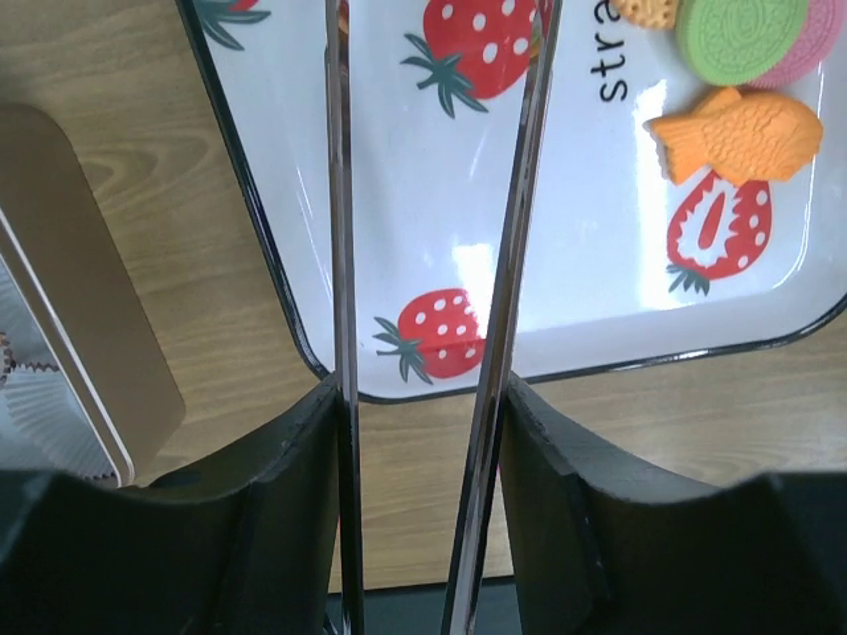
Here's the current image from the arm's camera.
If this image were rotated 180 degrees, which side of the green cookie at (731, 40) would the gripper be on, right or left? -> right
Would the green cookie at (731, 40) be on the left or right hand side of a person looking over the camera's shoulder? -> right
